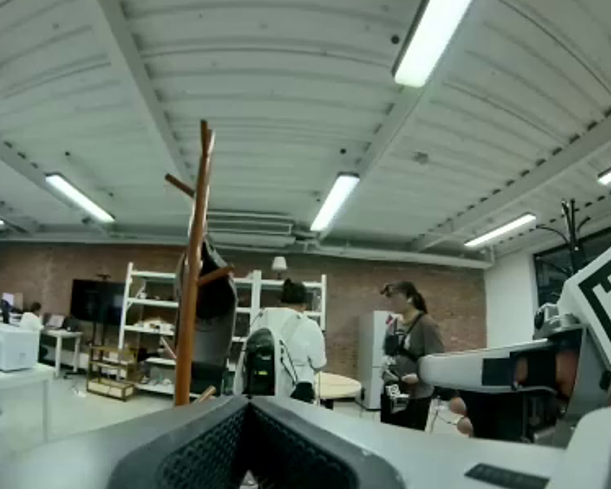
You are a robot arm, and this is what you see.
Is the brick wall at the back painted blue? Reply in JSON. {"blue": false, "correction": "The brick wall is brown, not blue."}
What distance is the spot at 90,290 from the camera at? About 304 cm
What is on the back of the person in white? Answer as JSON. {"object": "black backpack", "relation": "on", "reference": "back of the person in white"}
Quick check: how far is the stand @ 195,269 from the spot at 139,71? About 169 cm
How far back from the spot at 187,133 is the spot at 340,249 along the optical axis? About 216 cm
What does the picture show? A workshop-like room with a wooden coat stand, white shelves, a brick wall, a few people and robotic equipment under bright ceiling lights.
